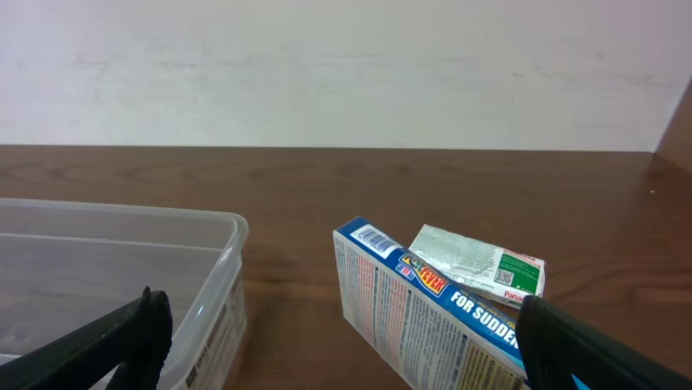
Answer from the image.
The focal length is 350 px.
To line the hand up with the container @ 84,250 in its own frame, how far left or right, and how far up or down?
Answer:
22.7 centimeters to the left, then 10.0 centimeters down
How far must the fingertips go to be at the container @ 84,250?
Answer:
Approximately 30.8 centimeters
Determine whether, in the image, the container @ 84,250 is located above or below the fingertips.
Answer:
Above
